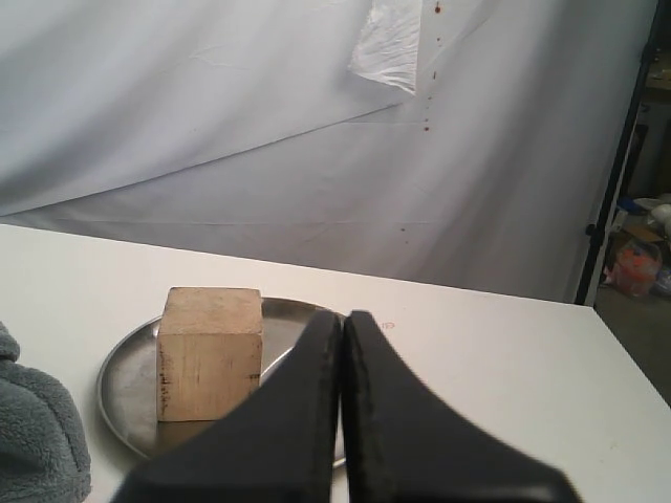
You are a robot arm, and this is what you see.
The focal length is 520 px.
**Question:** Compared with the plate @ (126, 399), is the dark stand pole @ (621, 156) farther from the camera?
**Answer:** yes

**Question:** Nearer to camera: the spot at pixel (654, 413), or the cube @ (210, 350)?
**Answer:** cube @ (210, 350)

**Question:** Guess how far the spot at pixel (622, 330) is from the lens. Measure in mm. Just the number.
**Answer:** 2155

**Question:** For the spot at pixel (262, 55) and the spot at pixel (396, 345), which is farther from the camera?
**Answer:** spot at pixel (262, 55)

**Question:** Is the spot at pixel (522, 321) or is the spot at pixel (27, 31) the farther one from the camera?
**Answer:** spot at pixel (27, 31)

